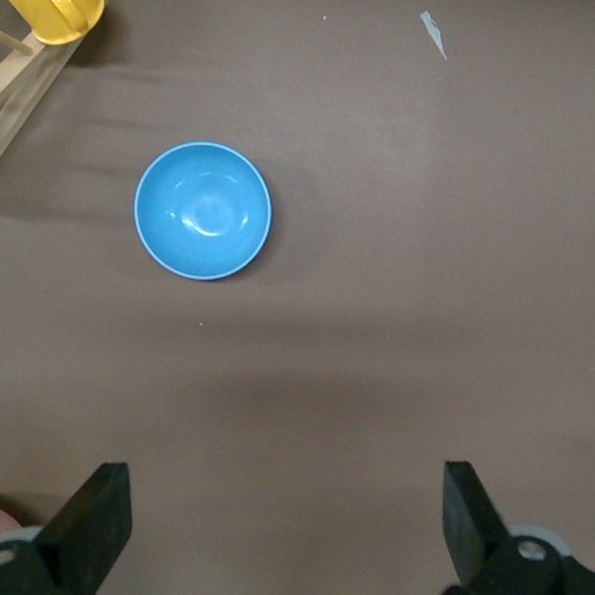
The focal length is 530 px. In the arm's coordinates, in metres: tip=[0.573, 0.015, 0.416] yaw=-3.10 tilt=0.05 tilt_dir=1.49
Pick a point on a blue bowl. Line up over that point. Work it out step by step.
Blue bowl: at (204, 209)
Going straight down, the gripper lands at: (315, 275)
Error right in the picture: about -0.115 m
Error up in the picture: about 0.075 m
Picture right, in the arm's axes = (cos(yaw), sin(yaw)) = (cos(-3.10), sin(-3.10)) = (-0.999, -0.042)
Picture up, in the arm's axes = (-sin(yaw), cos(yaw)) = (0.042, -0.999)
Move = error right * picture right + error up * picture up = -0.115 * (-0.999, -0.042) + 0.075 * (0.042, -0.999) = (0.118, -0.070) m
Target = tip + move = (0.573, 0.015) + (0.118, -0.070) = (0.691, -0.055) m
Distance to move = sqrt(0.118^2 + (-0.070)^2) = 0.137 m
Already lined up (within 0.02 m)? 0.137 >= 0.02, so no
